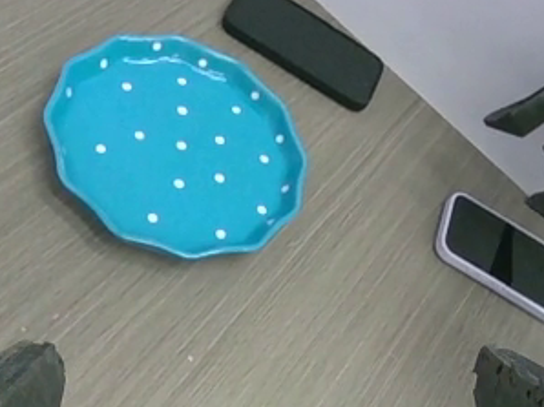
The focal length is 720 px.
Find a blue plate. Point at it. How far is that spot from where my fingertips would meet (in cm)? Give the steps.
Where the fingertips would meet: pixel (266, 360), depth ≈ 14.9 cm
Blue plate: pixel (174, 141), depth ≈ 54.1 cm
Forward = object depth - fingertip depth = 54.1 - 14.9 = 39.2 cm
Right of the fingertips ≈ -7.9 cm
Down from the fingertips ≈ -11.7 cm
Distance = √(forward² + right² + down²) = √(39.2² + (-7.9)² + (-11.7)²) = 41.7 cm
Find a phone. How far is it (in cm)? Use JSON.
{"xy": [482, 245], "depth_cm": 62.6}
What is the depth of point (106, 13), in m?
0.582
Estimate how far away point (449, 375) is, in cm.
56.1
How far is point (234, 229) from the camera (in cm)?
52.9
